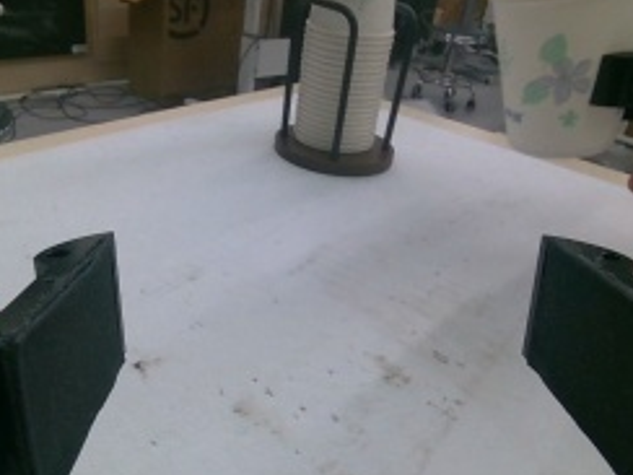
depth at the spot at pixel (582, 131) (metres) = 0.29
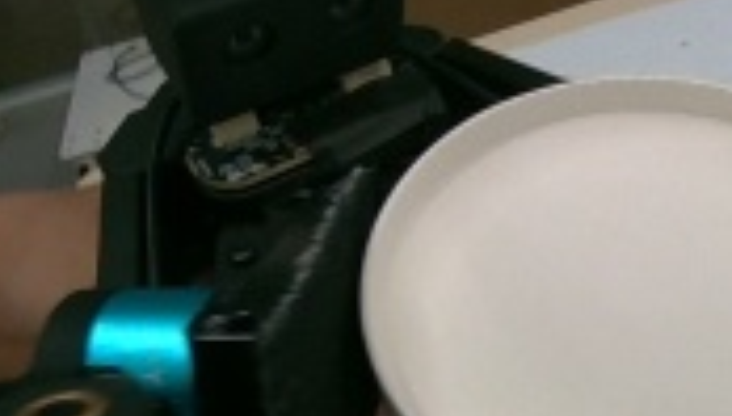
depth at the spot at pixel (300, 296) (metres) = 0.08
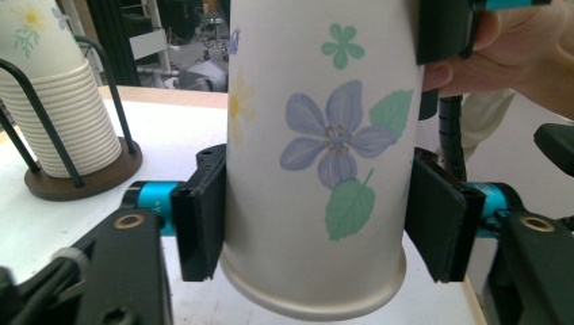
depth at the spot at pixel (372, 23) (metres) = 0.06
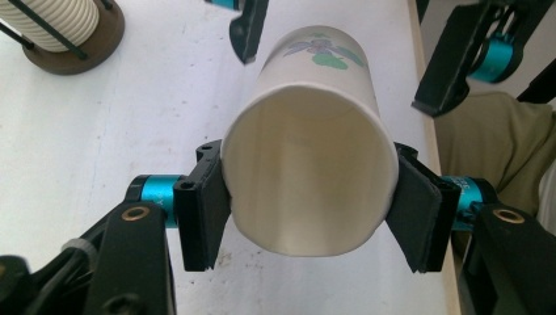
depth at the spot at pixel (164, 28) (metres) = 0.31
